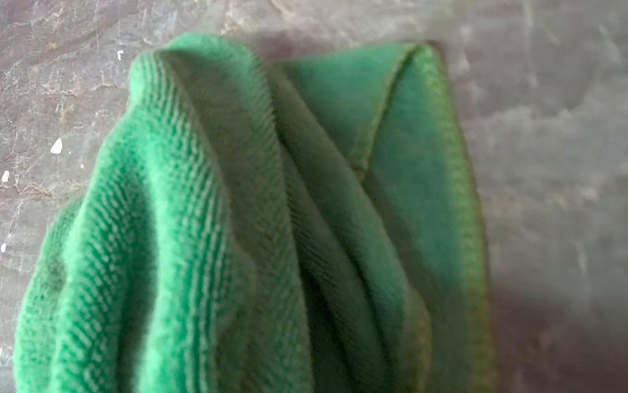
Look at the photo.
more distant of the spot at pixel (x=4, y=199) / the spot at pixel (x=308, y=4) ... the spot at pixel (x=4, y=199)
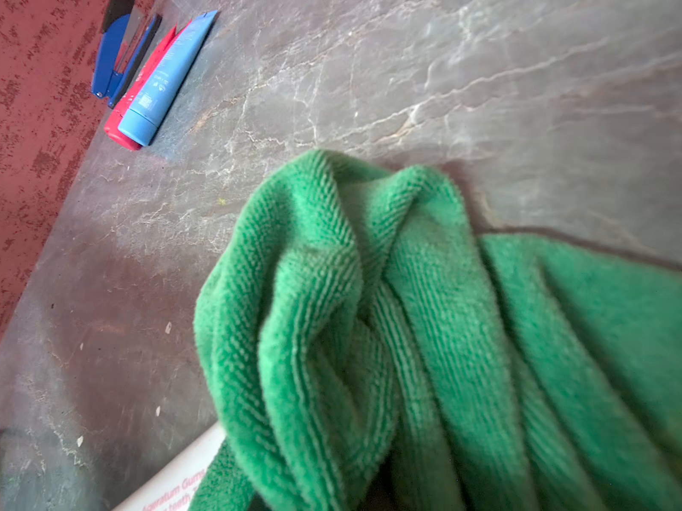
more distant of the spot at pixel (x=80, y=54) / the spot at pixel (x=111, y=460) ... the spot at pixel (x=80, y=54)
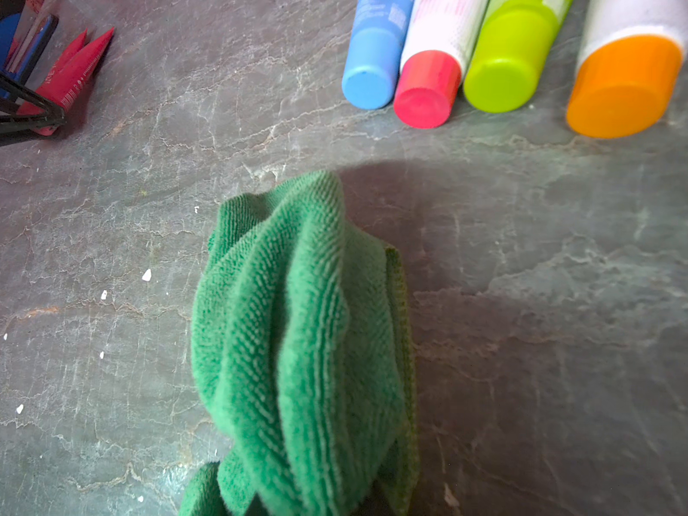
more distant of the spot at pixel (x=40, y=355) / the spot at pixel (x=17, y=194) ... the spot at pixel (x=17, y=194)
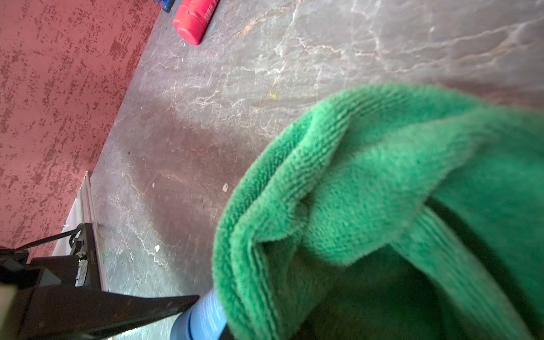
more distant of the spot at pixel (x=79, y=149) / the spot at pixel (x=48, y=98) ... the spot at pixel (x=79, y=149)
